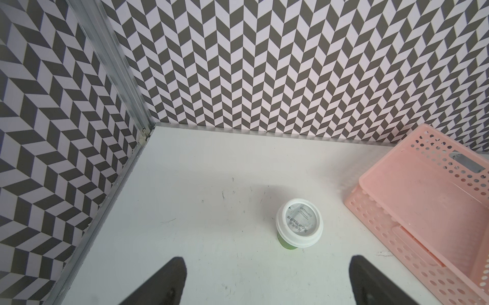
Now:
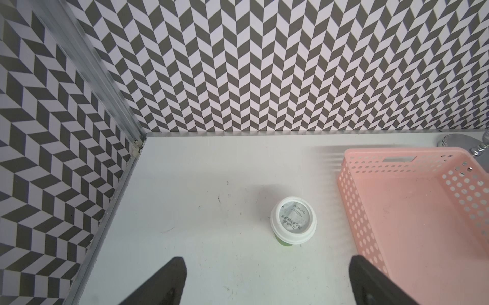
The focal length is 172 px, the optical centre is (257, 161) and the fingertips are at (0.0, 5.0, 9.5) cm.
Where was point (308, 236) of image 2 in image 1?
[314, 240]
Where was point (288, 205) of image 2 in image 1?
[295, 207]
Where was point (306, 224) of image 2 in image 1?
[312, 227]
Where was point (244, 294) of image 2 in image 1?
[242, 295]
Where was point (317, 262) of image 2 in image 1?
[320, 269]
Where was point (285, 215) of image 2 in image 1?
[291, 217]
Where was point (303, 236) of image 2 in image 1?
[309, 239]
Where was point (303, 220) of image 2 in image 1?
[309, 223]
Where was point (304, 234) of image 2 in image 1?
[310, 238]
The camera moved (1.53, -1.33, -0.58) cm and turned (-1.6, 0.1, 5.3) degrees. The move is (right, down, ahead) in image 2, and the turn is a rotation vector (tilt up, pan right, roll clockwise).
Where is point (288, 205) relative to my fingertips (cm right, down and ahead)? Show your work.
In image 1: (295, 207)
Lens distortion: small
Without the rotation = (295, 207) rotated by (1.6, -0.1, -5.3) degrees = (298, 198)
Parallax in x = 298 - 288 = 10 px
Pixels from centre = 298 - 257 = 41 px
Depth = (focal length · move right - pixels from centre · move ahead) / parallax = (172 · 1.53 - 41 · (-0.58)) / 10 = (263.16 - (-23.78)) / 10 = 286.94 / 10 = 28.7 cm
Right of the camera ≈ 5.2 cm
Down from the camera ≈ 6.8 cm
Offset = (right, down, depth) - fingertips = (5.2, 6.8, 28.7) - (0.0, 5.0, 9.5) = (5.2, 1.8, 19.2) cm
Between the fingers? no
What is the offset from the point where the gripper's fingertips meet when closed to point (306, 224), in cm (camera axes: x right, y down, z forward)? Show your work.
In image 1: (312, 227)
Lens distortion: small
Without the rotation = (312, 227) rotated by (1.6, -0.1, -5.3) degrees = (317, 216)
Parallax in x = 317 - 306 = 11 px
Pixels from centre = 317 - 257 = 60 px
Depth = (focal length · move right - pixels from centre · move ahead) / parallax = (172 · 1.53 - 60 · (-0.58)) / 11 = (263.16 - (-34.8)) / 11 = 297.96 / 11 = 27.1 cm
Right of the camera ≈ 7.7 cm
Down from the camera ≈ 9.2 cm
Offset = (right, down, depth) - fingertips = (7.7, 9.2, 27.1) - (0.0, 5.0, 9.5) = (7.7, 4.2, 17.6) cm
Between the fingers? no
